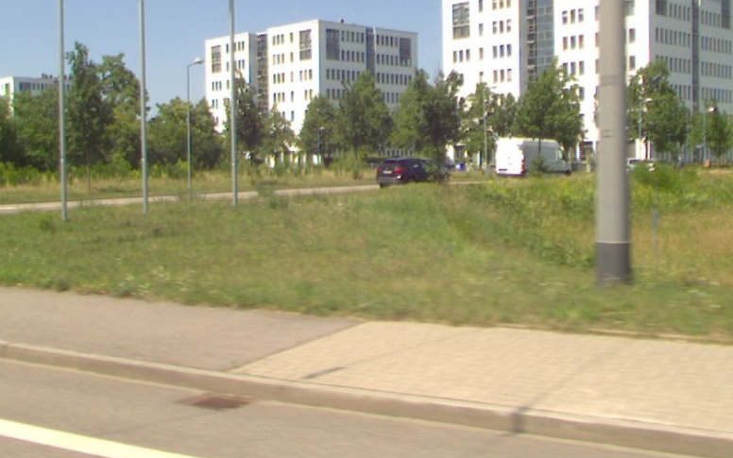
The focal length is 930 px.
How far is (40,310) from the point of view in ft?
33.1

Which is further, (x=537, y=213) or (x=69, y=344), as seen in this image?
(x=537, y=213)

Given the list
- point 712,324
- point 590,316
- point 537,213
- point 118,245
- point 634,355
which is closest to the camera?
point 634,355

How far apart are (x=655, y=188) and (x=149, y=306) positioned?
47771mm

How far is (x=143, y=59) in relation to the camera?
27782 mm

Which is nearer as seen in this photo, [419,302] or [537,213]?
[419,302]

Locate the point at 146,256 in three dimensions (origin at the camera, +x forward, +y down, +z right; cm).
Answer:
(1592, 44, -380)

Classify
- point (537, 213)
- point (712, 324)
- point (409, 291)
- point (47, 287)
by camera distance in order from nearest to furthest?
point (712, 324), point (409, 291), point (47, 287), point (537, 213)

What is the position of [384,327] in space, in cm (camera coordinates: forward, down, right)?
(891, 89, 17)

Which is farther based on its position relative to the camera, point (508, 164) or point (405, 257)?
point (508, 164)

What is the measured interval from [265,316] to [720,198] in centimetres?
5173

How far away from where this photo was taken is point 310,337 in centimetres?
845

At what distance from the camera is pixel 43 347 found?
26.7ft

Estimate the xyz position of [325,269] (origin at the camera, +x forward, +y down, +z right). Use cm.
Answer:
(1347, 56, -61)

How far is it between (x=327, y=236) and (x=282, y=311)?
976cm

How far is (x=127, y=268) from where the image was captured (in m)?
13.1

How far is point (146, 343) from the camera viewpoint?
27.4 ft

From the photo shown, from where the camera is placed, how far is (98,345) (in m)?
8.23

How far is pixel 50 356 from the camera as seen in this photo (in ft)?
26.3

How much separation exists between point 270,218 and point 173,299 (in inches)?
530

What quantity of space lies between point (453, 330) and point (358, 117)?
176 feet

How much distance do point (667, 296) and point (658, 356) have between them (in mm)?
2247

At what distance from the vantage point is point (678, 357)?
7.26 m
